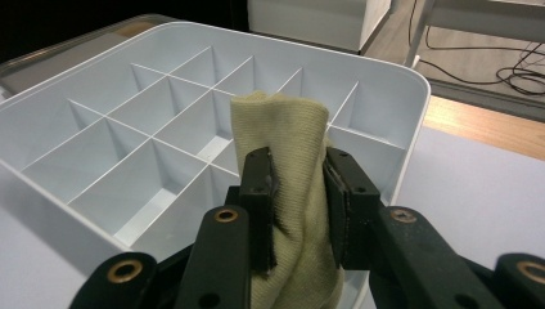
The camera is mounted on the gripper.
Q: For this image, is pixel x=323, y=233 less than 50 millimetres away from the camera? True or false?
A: false
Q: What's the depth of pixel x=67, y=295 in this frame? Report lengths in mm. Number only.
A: 199
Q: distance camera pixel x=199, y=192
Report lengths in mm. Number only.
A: 205
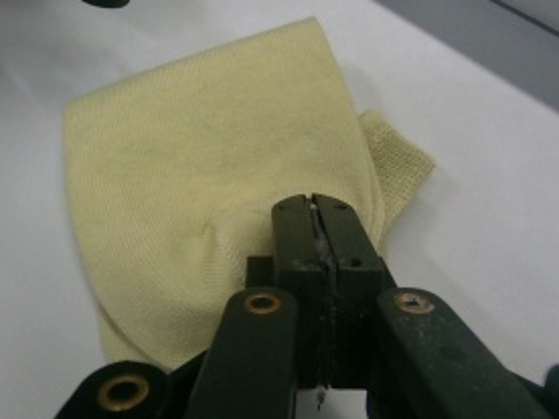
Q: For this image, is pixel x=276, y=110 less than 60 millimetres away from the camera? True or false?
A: false
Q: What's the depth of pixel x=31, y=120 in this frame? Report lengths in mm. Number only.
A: 154
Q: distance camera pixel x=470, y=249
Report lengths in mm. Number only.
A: 120
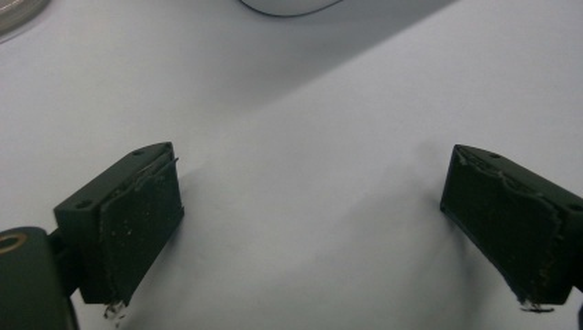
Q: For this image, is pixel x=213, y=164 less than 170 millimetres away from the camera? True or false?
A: true
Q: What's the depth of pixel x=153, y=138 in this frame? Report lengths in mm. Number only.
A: 106
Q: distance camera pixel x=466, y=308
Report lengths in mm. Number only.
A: 85
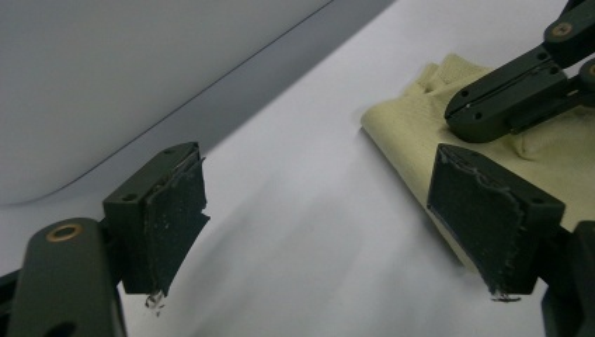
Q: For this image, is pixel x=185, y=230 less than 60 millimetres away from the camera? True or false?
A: false
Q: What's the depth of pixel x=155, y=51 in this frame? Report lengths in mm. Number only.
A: 113
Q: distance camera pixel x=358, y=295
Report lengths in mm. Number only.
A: 113
